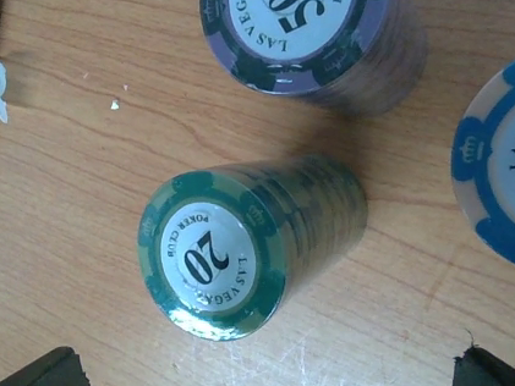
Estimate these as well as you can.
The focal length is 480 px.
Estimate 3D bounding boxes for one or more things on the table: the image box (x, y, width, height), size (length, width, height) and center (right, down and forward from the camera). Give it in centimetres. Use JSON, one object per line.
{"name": "green poker chip stack", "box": [138, 155, 230, 186], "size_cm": [4.1, 3.8, 6.8], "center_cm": [0.5, 1.1, 13.9]}

